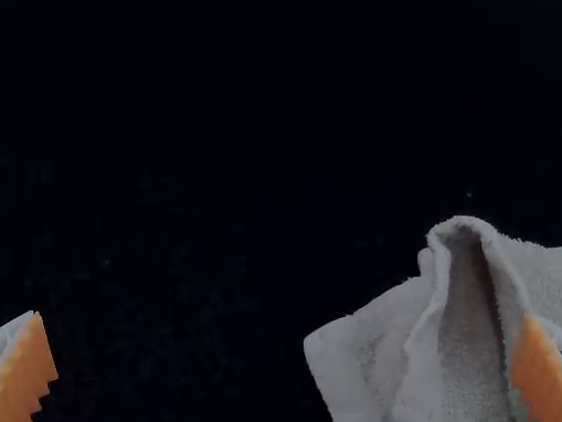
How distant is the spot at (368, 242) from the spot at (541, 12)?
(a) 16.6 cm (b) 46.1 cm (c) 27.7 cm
(c)
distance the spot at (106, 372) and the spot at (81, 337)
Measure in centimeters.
1.8 cm
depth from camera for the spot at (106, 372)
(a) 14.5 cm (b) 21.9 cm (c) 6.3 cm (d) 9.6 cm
(b)
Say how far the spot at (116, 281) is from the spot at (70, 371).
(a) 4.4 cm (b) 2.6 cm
(a)
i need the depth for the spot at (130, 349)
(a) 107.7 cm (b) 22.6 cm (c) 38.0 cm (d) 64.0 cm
(b)
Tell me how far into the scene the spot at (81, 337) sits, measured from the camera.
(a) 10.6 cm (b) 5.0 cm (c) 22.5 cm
(c)
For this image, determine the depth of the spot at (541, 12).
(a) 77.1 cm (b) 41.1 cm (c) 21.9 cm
(b)
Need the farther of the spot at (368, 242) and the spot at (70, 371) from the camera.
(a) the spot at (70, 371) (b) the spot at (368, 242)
(b)
